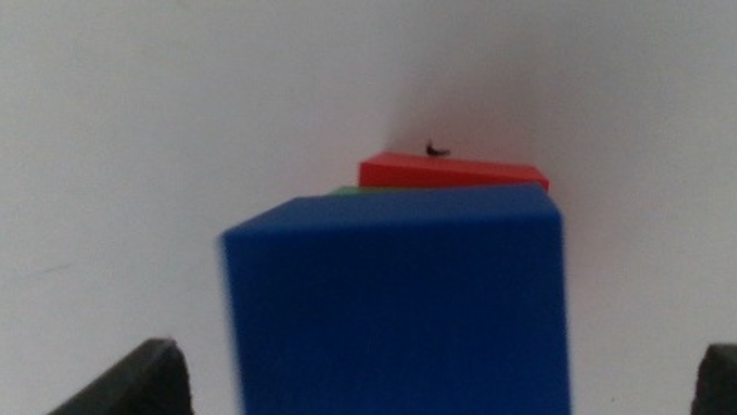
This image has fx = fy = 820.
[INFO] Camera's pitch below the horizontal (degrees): 81 deg
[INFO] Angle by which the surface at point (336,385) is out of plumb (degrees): 87 deg
